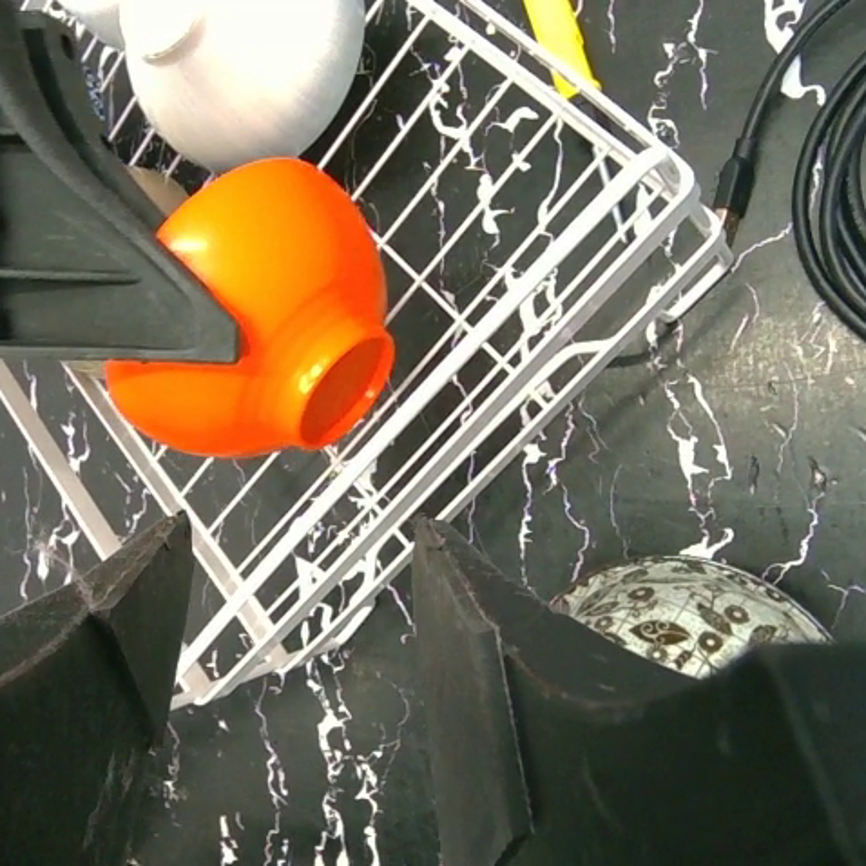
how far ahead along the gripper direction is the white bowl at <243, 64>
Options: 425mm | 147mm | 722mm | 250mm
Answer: 250mm
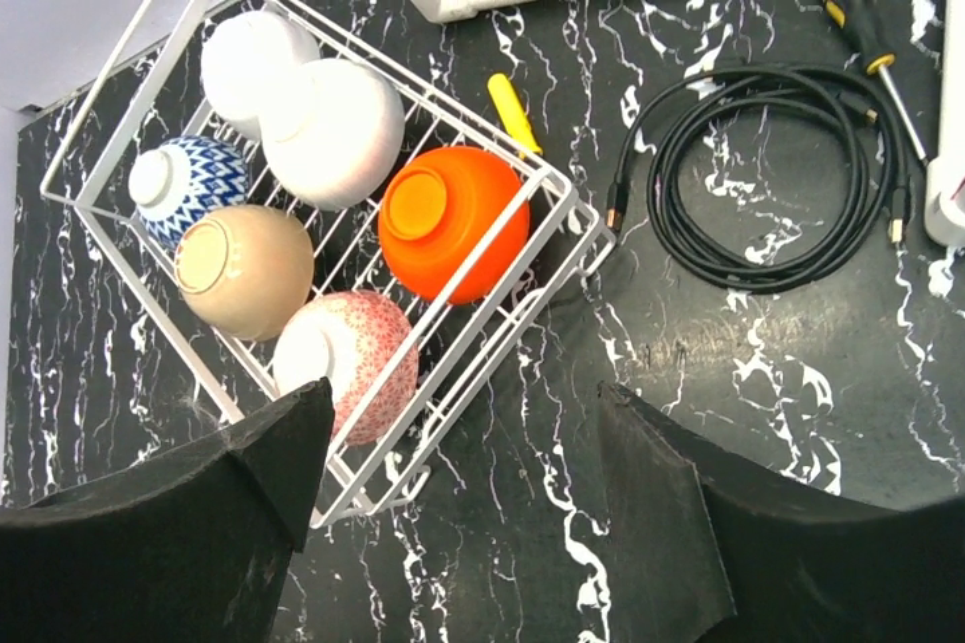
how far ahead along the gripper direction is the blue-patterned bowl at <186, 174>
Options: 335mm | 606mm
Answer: 335mm
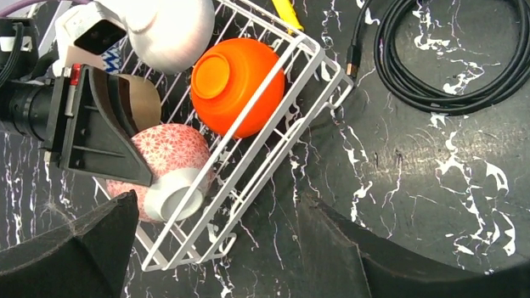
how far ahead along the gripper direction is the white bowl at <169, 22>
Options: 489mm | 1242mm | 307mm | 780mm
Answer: 307mm
